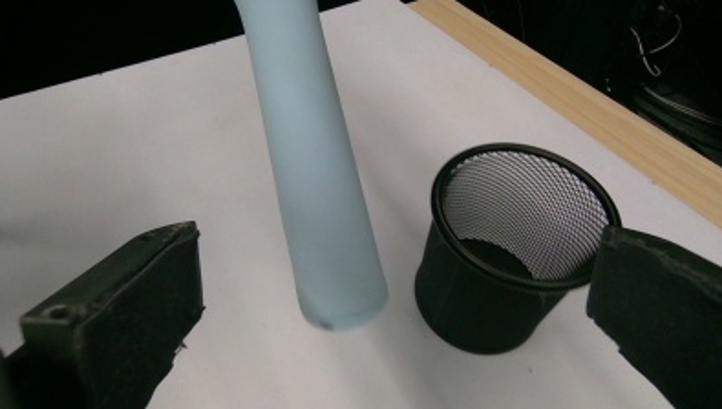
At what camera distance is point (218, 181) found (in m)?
0.331

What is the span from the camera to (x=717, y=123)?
1.373 m

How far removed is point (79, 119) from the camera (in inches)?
14.66

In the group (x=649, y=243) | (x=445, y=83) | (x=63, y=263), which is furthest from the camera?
(x=445, y=83)

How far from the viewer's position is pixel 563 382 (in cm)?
23.9

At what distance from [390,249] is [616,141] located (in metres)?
0.269

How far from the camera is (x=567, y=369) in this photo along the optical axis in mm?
244

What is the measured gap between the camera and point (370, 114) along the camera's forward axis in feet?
1.265

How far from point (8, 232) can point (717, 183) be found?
0.593 metres

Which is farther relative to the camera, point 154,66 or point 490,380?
point 154,66

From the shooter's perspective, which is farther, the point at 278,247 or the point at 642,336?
the point at 278,247

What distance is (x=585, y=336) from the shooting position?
0.841ft

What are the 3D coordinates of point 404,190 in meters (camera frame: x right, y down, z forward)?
(0.036, -0.011, 0.327)

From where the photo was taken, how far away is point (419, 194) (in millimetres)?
324

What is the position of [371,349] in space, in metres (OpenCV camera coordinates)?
(0.007, 0.091, 0.249)

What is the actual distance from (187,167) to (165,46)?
0.358m

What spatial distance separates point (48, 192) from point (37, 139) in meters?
0.072
